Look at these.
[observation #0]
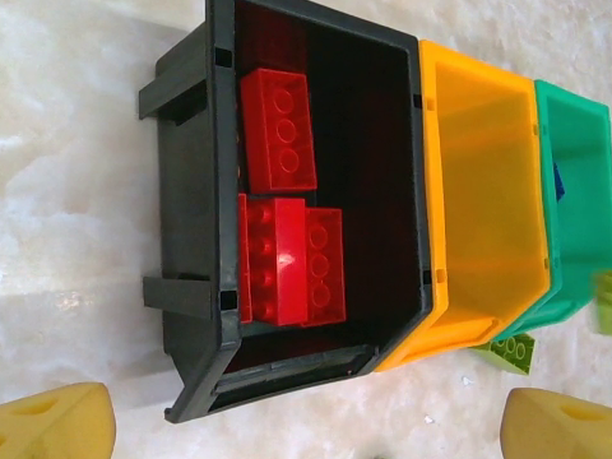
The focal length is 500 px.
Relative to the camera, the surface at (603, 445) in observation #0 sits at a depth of 6.8 centimetres.
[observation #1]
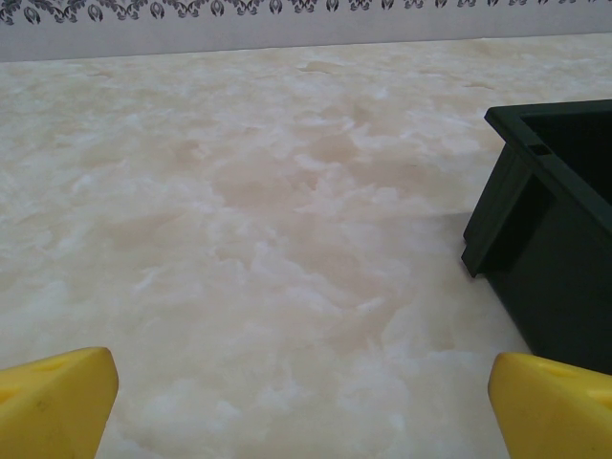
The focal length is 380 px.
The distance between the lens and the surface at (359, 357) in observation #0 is 26.4 centimetres.
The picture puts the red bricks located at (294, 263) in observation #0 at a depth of 25.4 centimetres.
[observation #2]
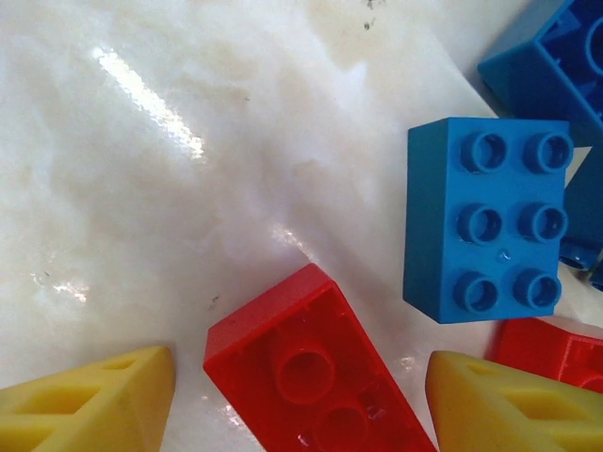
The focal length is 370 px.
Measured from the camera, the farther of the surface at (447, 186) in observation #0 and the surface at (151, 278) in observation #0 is the surface at (447, 186) in observation #0.
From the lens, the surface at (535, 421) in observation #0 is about 8.3 centimetres away.
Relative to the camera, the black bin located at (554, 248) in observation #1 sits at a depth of 14.5 centimetres.
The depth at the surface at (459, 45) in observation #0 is 41.9 centimetres.
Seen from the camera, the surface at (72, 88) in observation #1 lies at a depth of 35.1 centimetres.
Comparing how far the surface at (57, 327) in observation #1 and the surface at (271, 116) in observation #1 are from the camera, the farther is the surface at (271, 116) in observation #1.
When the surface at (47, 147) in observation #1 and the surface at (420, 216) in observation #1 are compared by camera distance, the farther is the surface at (47, 147) in observation #1.
